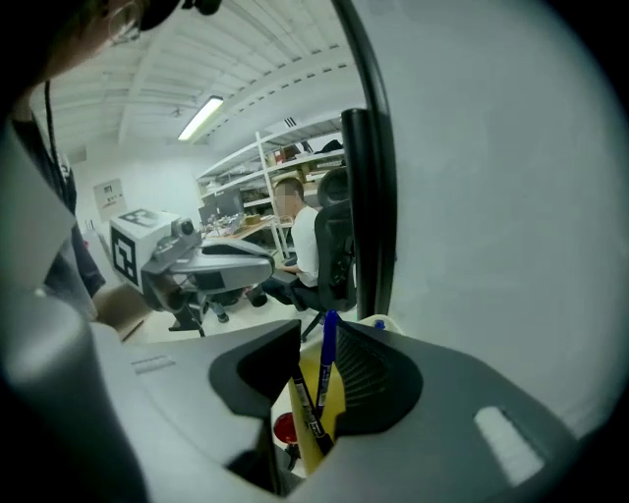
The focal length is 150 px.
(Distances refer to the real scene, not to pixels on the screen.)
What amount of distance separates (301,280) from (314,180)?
1246 millimetres

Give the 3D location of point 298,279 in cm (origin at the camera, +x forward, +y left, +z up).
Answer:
(83.7, 11.1, -17.2)

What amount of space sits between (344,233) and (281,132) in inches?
64.10

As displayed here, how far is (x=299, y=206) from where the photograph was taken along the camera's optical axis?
896mm

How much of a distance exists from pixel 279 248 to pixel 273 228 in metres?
0.327

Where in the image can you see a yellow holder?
(334, 405)

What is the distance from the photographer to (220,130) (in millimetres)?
2210

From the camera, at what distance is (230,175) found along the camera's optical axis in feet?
9.294

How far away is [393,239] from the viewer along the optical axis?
10.8 centimetres

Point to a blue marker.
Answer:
(327,359)

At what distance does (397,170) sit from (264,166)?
2115mm

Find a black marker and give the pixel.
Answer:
(303, 399)

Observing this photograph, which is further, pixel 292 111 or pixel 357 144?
pixel 292 111

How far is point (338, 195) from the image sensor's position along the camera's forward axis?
66.4cm

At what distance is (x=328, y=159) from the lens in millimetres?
1669

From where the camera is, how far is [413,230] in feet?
0.301

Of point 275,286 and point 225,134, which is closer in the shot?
point 275,286

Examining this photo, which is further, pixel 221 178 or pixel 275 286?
pixel 221 178

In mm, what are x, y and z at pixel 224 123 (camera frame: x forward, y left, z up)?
(2115, 1830, 2483)

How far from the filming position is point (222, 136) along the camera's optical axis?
2.271m
